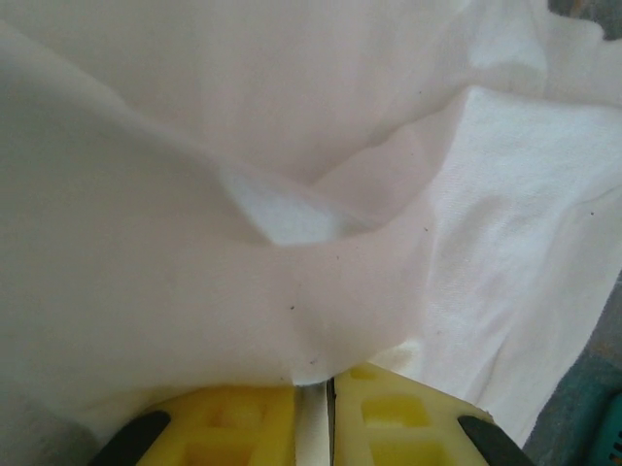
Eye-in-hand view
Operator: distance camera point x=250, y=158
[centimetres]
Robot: Approximately 7.3 cm
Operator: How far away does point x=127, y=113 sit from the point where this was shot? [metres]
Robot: Approximately 0.057 m
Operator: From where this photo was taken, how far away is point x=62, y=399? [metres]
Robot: Approximately 0.061 m
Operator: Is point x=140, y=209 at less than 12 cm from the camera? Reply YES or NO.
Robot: YES
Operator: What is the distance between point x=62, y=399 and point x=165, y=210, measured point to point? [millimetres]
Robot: Approximately 34 mm
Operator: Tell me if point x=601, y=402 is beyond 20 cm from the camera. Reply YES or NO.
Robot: YES
